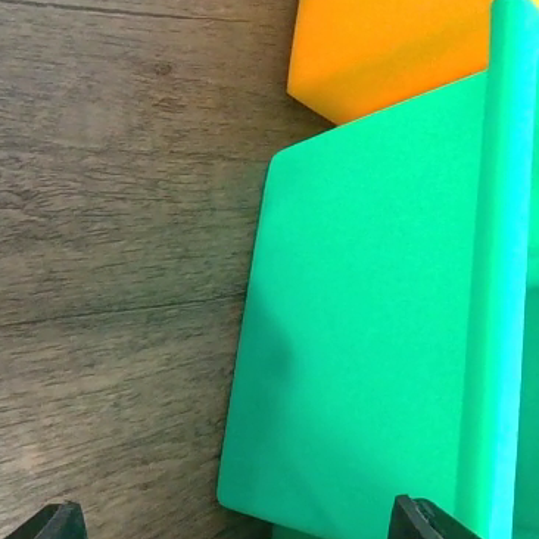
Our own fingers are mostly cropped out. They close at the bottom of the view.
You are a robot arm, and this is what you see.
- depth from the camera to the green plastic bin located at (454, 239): 113 mm.
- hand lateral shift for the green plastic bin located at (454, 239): 42 mm right.
